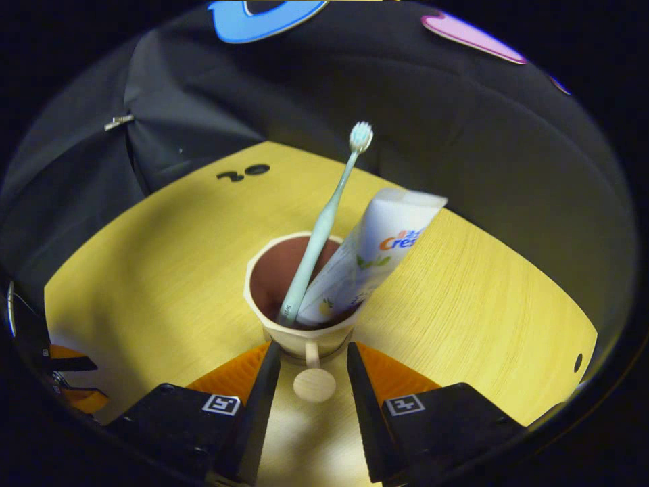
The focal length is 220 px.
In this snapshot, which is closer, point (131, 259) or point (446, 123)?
point (446, 123)

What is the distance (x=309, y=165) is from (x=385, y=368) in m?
0.450

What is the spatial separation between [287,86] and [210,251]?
36.4 cm

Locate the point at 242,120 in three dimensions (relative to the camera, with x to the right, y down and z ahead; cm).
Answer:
(-21.8, -38.4, 47.8)

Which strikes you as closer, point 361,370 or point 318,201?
point 361,370

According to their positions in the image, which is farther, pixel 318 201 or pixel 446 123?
pixel 318 201

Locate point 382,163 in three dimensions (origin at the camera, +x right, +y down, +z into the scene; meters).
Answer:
(0.108, -0.166, 0.365)

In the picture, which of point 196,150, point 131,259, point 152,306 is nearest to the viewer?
point 152,306

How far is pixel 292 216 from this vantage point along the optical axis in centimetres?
33.4

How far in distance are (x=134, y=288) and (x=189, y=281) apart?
0.356ft

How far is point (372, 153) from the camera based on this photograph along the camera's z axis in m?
0.361

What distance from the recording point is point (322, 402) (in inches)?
5.99

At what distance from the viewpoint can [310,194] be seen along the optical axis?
0.374 metres

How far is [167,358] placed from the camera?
167mm

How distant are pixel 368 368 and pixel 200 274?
0.806 feet

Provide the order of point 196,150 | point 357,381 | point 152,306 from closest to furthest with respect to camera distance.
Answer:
point 357,381 < point 152,306 < point 196,150

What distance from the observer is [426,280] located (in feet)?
0.819

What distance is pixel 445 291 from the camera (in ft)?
0.781

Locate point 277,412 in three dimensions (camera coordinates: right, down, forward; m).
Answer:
(-0.041, 0.180, 0.141)

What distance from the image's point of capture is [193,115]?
460mm

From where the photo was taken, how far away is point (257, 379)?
0.089m

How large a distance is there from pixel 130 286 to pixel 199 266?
0.135m

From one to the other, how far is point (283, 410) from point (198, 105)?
0.776 metres
